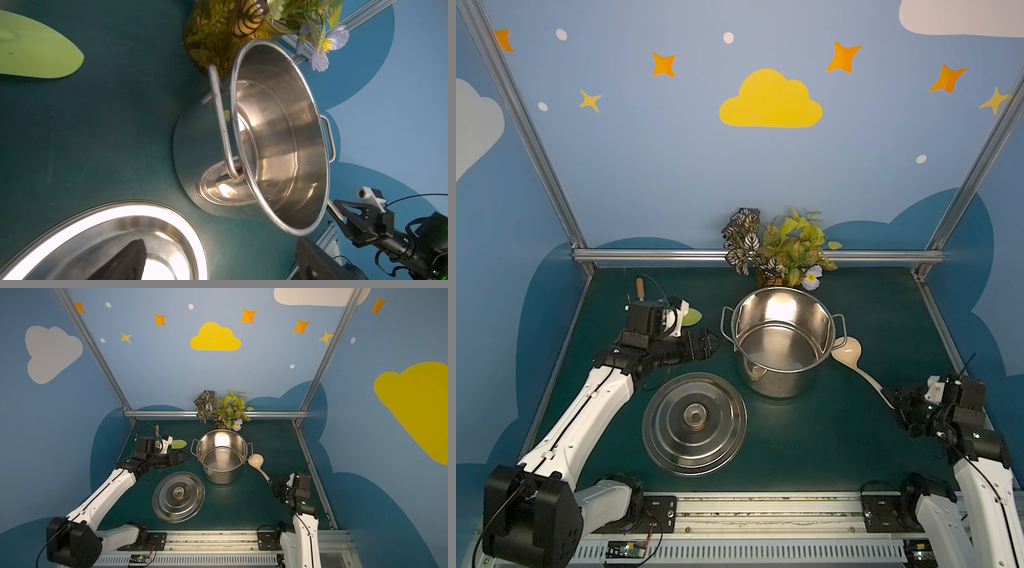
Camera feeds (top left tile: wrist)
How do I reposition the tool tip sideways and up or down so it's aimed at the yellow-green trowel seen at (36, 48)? left 223 millimetres; up 100 millimetres
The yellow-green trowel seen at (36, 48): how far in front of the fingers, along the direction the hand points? 155 millimetres
